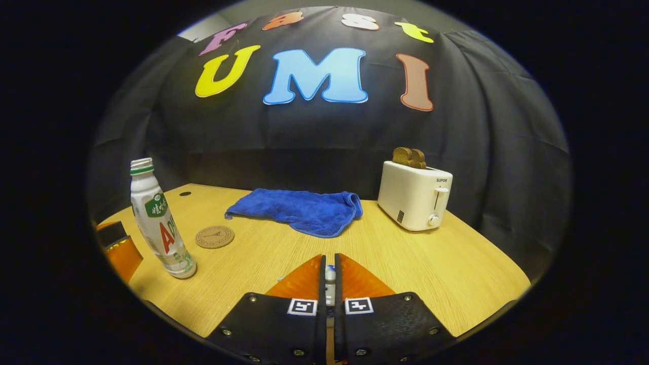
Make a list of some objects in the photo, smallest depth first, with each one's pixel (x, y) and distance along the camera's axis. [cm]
1. round cork coaster: [212, 236]; 25.9 cm
2. white toaster: [416, 199]; 30.8 cm
3. blue towel: [315, 214]; 38.2 cm
4. blue letter: [341, 65]; 42.2 cm

